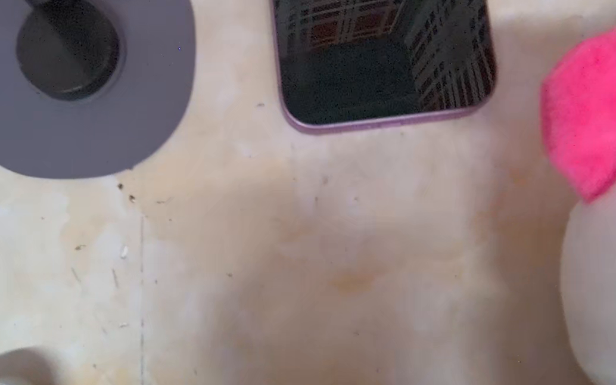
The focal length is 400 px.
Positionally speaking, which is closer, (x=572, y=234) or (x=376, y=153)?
(x=572, y=234)

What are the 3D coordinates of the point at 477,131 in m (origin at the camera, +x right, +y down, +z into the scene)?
(0.058, -0.019, 0.143)

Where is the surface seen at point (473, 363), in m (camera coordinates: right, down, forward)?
(0.053, 0.051, 0.128)

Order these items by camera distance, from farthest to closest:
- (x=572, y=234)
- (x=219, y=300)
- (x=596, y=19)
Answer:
(x=596, y=19), (x=219, y=300), (x=572, y=234)

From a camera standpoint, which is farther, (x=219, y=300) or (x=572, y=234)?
(x=219, y=300)

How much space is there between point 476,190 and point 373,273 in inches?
1.72

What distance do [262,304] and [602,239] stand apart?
3.60 inches

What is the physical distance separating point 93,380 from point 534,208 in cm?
15.4

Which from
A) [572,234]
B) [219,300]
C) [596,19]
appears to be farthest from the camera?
[596,19]

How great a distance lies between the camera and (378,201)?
13.7cm

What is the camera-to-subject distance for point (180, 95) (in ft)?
0.463

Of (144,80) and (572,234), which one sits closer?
(572,234)

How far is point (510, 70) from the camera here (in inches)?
5.82

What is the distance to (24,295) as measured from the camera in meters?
0.126

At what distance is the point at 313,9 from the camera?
14.7 cm

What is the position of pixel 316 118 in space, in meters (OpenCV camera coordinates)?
(0.002, -0.023, 0.138)

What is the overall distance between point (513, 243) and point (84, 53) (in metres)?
0.157

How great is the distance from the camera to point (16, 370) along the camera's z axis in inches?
4.77

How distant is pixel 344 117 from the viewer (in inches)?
5.48

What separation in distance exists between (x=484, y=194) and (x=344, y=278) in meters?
0.054

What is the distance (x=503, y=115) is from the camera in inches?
5.69

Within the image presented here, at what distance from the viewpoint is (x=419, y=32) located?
14.6cm

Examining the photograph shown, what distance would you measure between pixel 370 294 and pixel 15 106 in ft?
0.451
